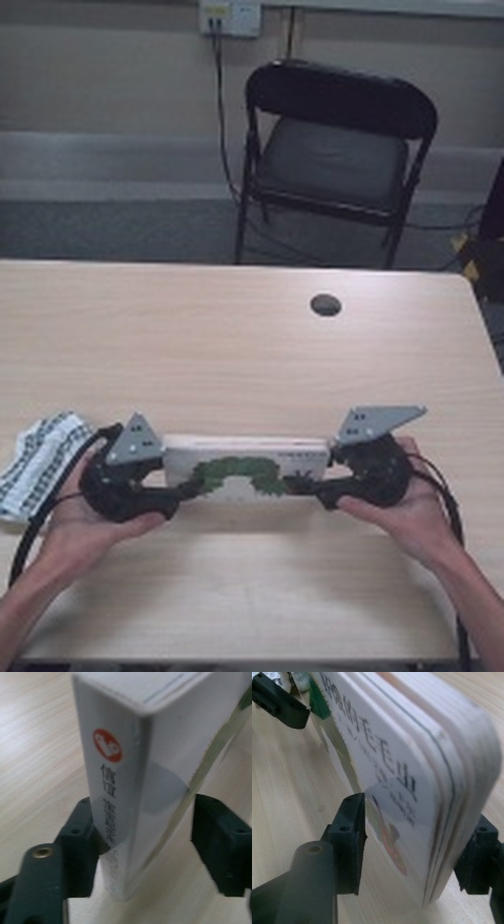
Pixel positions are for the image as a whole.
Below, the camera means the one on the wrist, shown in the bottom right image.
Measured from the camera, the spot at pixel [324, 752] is 22.5 centimetres away.
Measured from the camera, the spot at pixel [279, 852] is 16.8 centimetres away.
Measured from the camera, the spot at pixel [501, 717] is 22.4 centimetres away.
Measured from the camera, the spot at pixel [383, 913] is 13.7 centimetres away.
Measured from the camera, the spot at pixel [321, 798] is 19.3 centimetres away.
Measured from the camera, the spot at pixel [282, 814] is 18.9 centimetres away.
